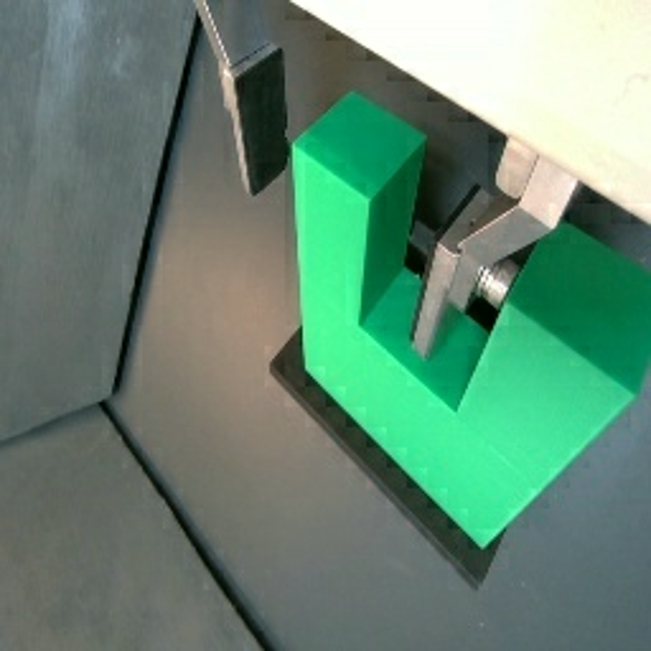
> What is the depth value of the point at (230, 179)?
10.1 in
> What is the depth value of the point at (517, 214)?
3.5 in
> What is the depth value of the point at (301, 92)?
8.9 in
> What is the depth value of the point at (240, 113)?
5.6 in
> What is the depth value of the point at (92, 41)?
9.8 in
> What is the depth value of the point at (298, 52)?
8.8 in
